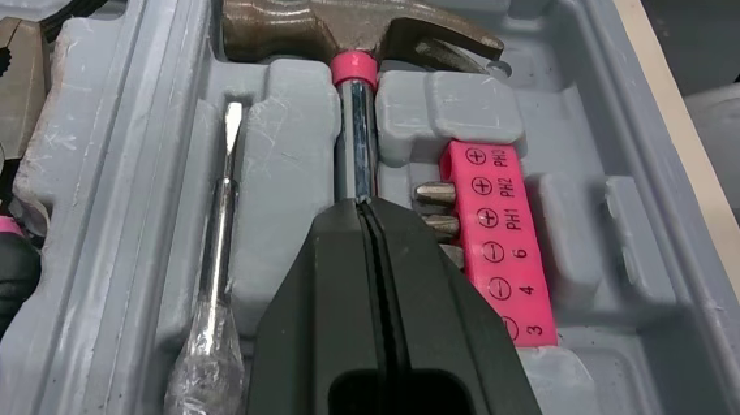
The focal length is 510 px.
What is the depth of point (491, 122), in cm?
11.2
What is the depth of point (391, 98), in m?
0.115
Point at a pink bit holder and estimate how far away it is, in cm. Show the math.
Position in the image: (495, 238)
Edge pixels: (475, 143), (522, 346)
Size in pixels = sqrt((522 - 475)^2 + (346 - 143)^2) = 208 px
True size: about 4.2 cm
Depth = focal length * true size / size in pixels = 510 * 4.2 / 208 = 10.3 cm
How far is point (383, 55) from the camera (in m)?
0.129
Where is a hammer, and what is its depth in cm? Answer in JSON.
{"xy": [336, 22], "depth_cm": 12.6}
